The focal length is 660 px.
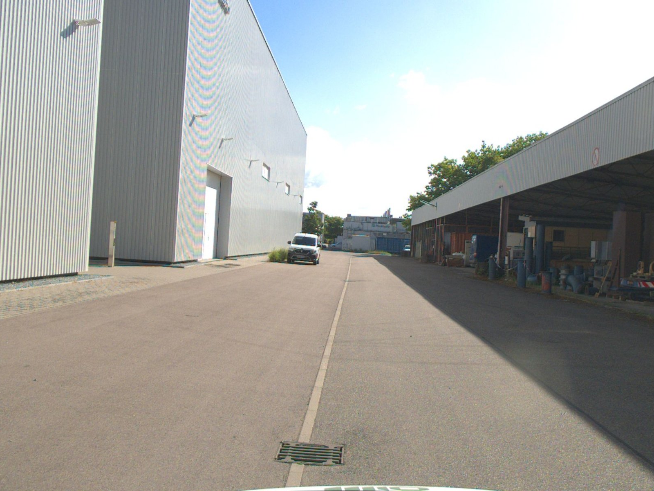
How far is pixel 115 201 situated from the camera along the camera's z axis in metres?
26.3

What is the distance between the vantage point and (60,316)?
1052 centimetres

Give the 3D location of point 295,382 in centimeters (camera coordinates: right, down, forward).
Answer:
(-35, 148, 748)

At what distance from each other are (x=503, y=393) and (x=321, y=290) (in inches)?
549

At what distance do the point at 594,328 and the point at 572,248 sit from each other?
72.2 feet

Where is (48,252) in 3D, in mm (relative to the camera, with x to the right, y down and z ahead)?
(-6419, 160, 15354)

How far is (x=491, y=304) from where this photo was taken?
17.9 m

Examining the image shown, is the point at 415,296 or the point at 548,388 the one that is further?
the point at 415,296

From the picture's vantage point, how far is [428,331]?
11.8m

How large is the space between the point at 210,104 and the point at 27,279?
58.2 feet

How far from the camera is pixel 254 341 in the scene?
9.91m

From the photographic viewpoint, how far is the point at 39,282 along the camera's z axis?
15.2m

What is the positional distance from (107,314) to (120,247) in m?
15.8

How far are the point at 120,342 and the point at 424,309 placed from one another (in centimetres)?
883

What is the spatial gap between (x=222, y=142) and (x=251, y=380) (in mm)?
27641

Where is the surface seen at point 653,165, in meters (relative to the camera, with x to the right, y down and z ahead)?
(13.99, -3.24, 27.94)

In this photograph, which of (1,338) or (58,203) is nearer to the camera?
(1,338)

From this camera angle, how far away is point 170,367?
7600 millimetres

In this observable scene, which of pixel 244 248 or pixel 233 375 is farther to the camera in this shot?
pixel 244 248

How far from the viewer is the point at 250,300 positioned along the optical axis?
15708 mm

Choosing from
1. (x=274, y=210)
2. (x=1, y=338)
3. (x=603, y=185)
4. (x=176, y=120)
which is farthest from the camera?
(x=274, y=210)

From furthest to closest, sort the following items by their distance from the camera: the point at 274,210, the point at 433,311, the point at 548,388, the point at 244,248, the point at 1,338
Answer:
the point at 274,210, the point at 244,248, the point at 433,311, the point at 1,338, the point at 548,388

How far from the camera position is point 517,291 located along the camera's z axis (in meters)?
23.4
